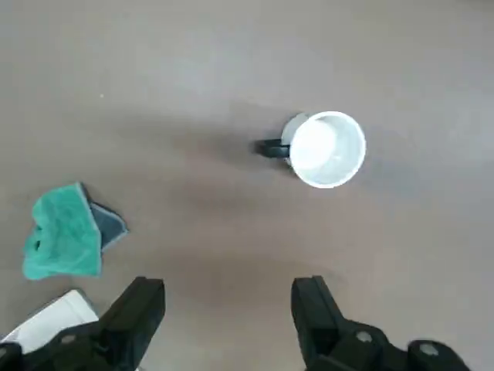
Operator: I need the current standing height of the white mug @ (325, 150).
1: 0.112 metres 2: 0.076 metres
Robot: 2
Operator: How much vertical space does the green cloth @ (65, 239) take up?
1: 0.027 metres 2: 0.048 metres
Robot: 2
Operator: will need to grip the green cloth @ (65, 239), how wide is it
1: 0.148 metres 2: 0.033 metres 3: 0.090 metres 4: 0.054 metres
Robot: 3
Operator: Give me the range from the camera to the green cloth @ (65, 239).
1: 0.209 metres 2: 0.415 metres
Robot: 2
